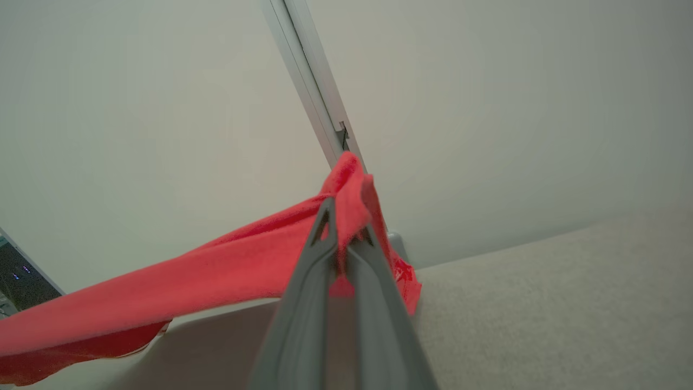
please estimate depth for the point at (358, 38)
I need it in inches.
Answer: 17.0 in
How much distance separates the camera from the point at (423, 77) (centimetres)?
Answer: 44.7 cm
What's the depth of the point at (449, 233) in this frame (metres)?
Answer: 0.584 m
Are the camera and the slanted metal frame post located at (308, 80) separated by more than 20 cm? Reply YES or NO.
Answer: YES
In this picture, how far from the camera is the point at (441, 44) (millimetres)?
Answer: 422 mm
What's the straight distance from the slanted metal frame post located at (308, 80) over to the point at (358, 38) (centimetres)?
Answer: 10.9 cm
